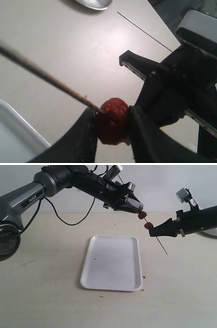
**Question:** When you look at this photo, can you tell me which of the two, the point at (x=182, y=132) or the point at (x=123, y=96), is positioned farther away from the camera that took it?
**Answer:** the point at (x=182, y=132)

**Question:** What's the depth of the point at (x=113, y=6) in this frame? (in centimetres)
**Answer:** 52.8 cm

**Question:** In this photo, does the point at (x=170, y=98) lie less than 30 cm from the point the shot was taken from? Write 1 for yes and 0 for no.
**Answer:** 1

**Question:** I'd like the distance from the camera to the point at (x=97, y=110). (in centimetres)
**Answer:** 11.3 cm

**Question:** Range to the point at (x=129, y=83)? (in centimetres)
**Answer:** 45.3 cm

